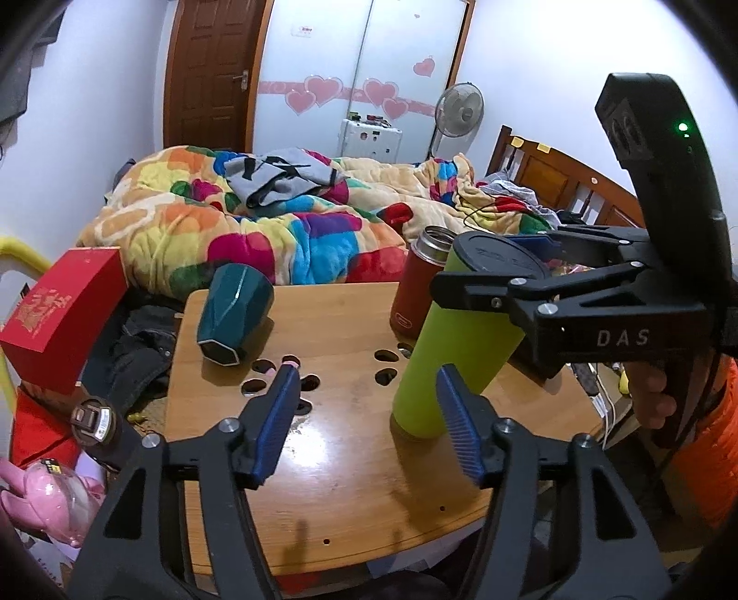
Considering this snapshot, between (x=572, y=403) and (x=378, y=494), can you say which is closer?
(x=378, y=494)

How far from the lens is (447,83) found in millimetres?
1805

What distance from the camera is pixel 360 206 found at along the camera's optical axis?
31.62 inches

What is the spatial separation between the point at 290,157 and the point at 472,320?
0.909 meters

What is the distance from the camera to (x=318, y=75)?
1.567 m

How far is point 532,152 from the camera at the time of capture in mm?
1281

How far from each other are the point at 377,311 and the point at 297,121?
78.86 inches

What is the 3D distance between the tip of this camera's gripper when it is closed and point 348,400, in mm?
148

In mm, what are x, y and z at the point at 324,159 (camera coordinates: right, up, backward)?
(-192, 588, -1096)

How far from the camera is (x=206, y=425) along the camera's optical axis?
0.206 metres

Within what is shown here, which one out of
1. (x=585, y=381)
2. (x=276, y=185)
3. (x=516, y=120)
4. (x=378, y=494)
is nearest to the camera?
(x=378, y=494)

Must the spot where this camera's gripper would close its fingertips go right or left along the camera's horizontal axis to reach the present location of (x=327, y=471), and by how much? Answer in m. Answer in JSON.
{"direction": "left", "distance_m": 0.035}

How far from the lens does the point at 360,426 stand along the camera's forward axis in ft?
0.794

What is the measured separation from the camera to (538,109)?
3.852ft

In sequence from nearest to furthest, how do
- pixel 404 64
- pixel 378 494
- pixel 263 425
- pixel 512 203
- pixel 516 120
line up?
pixel 263 425 → pixel 378 494 → pixel 512 203 → pixel 516 120 → pixel 404 64

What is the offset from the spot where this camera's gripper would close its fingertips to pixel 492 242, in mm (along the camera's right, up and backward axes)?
(74, 68, -27)

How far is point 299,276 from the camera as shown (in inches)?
21.29

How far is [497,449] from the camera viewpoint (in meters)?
0.068

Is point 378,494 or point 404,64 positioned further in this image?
point 404,64

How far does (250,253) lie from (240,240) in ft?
0.109

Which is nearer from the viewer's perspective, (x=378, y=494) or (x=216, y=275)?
(x=378, y=494)

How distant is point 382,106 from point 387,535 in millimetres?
2381

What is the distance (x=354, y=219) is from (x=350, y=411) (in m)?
0.473

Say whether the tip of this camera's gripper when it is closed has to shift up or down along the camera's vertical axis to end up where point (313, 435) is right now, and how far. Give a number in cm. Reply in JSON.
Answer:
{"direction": "down", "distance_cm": 8.6}

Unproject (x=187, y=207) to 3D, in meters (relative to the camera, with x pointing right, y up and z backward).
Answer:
(-0.383, 0.190, -0.483)

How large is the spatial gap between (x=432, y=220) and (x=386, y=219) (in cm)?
12.3

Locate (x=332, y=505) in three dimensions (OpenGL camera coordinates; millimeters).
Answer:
(-29, -163, -179)
